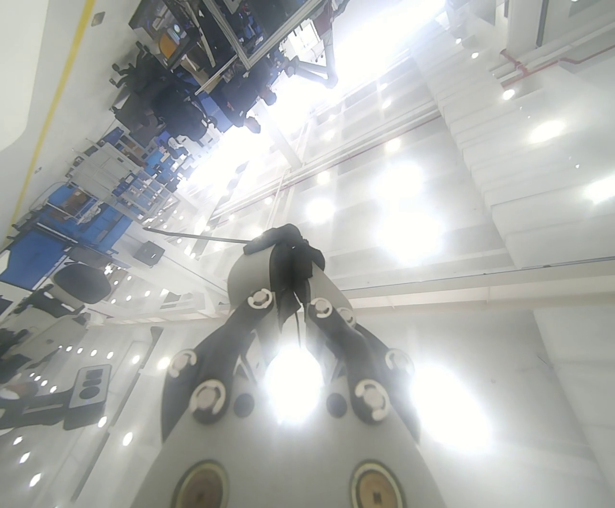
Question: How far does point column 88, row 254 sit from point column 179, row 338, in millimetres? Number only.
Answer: 5877

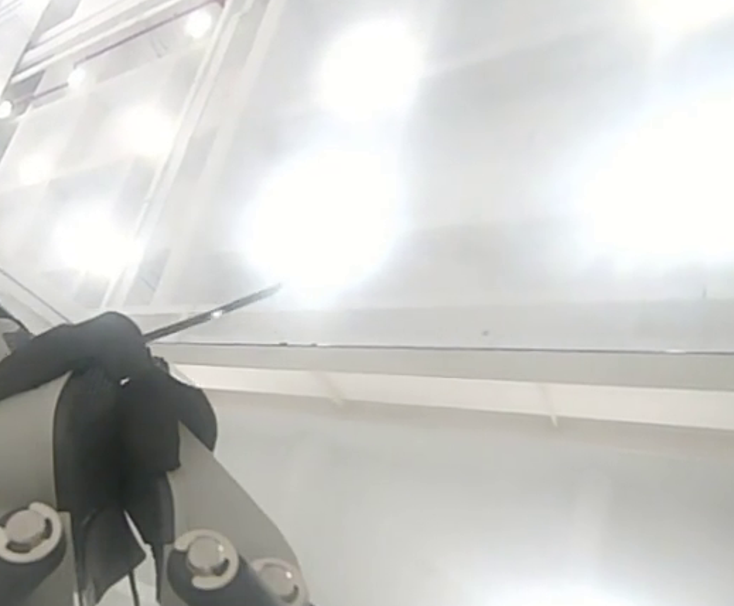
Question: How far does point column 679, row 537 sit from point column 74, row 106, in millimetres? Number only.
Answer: 10251

